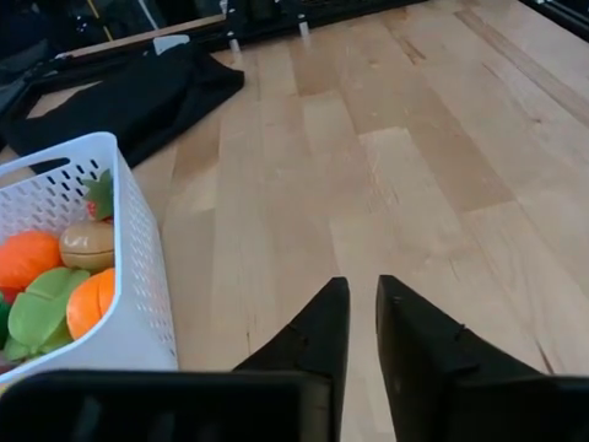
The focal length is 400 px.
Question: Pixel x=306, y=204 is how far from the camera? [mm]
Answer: Approx. 335mm

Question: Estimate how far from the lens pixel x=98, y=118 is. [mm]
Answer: Approx. 494mm

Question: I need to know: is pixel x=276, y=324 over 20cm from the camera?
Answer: Yes

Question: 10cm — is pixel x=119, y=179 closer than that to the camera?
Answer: No

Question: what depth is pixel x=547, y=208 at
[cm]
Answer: Approx. 27.2cm

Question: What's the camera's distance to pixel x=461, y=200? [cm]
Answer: Approx. 29.7cm

